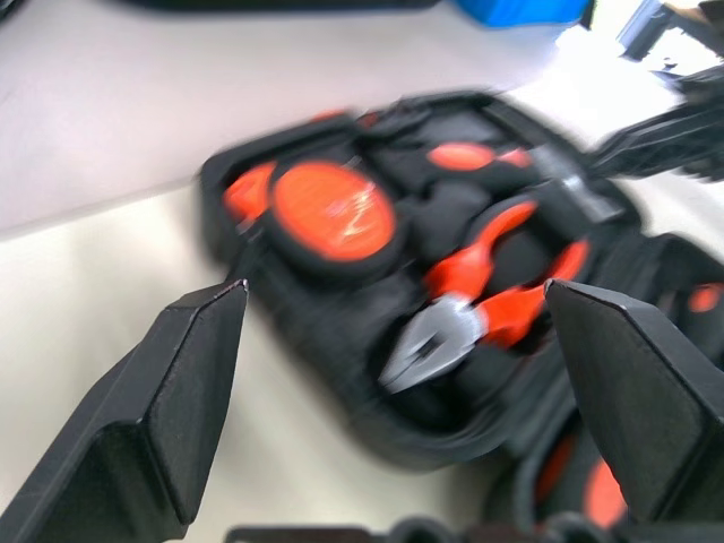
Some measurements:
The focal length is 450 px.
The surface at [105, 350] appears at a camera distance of 13.3 centimeters.
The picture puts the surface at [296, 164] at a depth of 17.2 centimeters.
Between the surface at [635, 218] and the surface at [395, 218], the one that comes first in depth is the surface at [395, 218].
